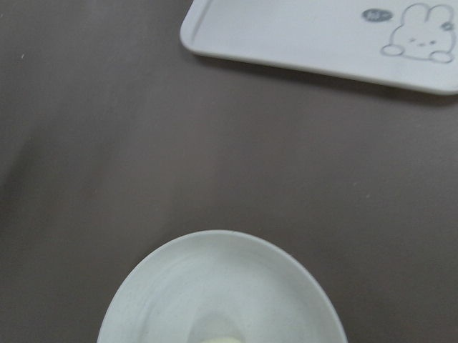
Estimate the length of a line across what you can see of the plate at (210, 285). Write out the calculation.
Physical size ≈ 16.5 cm
Edges: (120, 286), (319, 286)
Size in the image = 319 - 120 = 199 px
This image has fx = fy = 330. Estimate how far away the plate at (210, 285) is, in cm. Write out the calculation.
Distance = focal length * physical size / size in the image = 330 * 16.5 / 199 = 27.4 cm
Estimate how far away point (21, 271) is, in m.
0.352
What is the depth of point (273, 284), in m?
0.270
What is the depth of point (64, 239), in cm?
35.0
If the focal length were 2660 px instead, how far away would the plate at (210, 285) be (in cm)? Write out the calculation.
Distance = focal length * physical size / size in the image = 2660 * 16.5 / 199 = 220.6 cm
